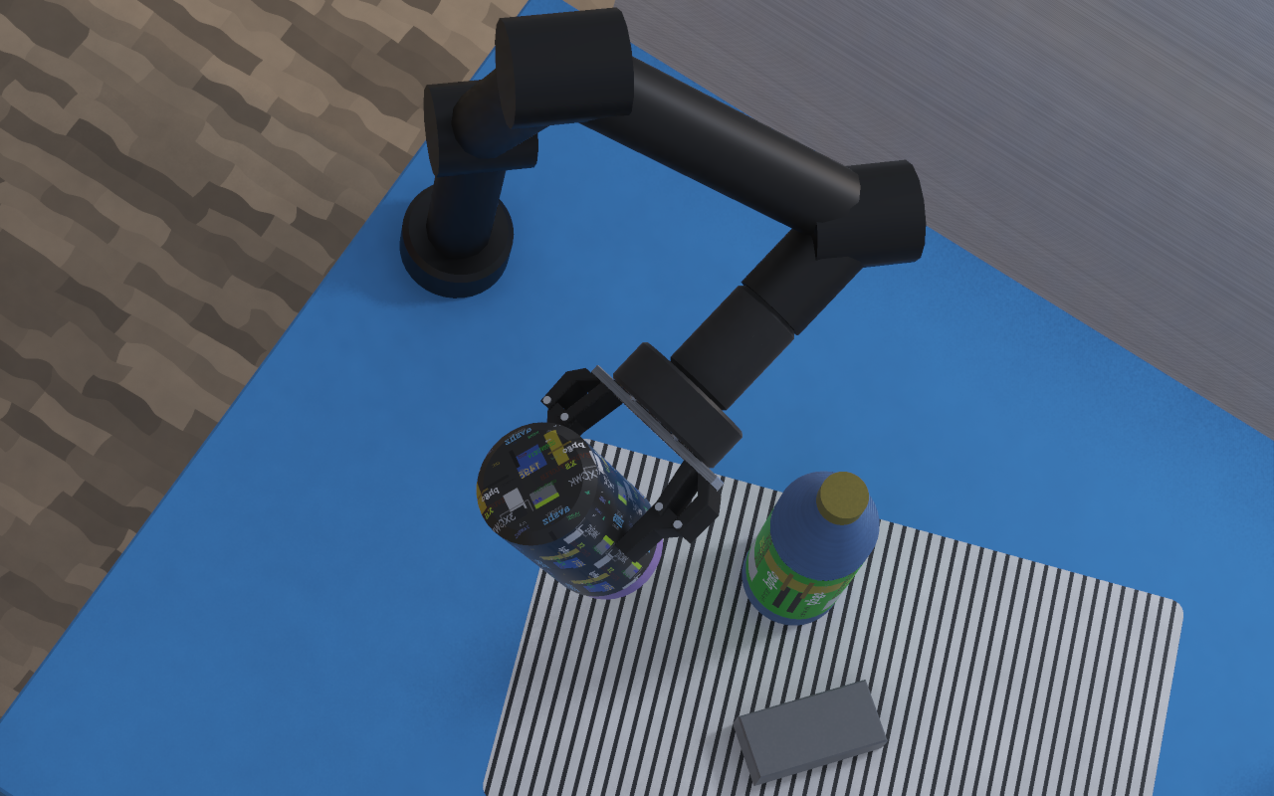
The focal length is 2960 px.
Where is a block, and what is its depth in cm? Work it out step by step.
Position in the image: (809, 732)
Edges: (743, 752), (876, 712)
Size in pixels = sqrt((876 - 743)**2 + (752 - 712)**2) = 139 px
Actual size ~ 9.1 cm
Depth = focal length * actual size / size in pixels = 2960 * 9.1 / 139 = 193.8 cm
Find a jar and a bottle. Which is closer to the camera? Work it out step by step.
Jar: at (564, 509), depth ~ 155.4 cm
Bottle: at (810, 547), depth ~ 181.3 cm
Depths: 155.4 < 181.3
Closer: jar
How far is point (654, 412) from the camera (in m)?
1.59
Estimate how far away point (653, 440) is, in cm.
196.4
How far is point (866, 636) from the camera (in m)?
1.94
